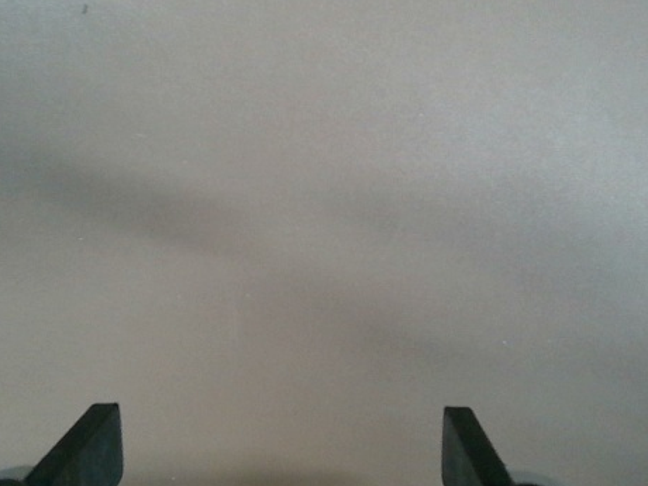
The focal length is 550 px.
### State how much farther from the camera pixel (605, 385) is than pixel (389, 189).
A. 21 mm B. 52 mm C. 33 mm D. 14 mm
B

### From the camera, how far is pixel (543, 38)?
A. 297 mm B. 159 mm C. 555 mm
A

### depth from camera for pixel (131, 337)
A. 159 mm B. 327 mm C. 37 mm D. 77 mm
B

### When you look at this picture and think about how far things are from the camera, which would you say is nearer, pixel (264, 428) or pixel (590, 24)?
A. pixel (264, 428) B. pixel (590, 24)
B

